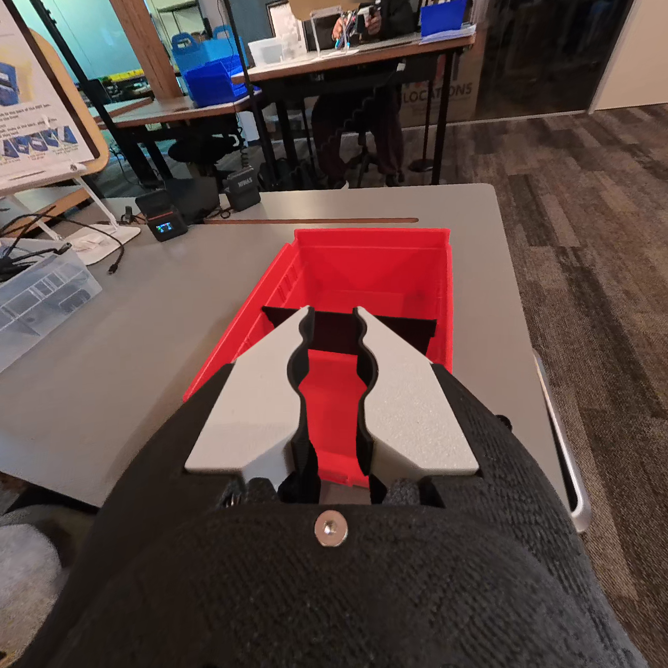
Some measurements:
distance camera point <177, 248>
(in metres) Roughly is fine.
0.6

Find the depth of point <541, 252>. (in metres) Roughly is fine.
1.5

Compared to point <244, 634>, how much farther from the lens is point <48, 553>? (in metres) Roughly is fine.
0.3

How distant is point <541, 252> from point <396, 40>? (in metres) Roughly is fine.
1.4

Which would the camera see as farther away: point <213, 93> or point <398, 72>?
point <213, 93>

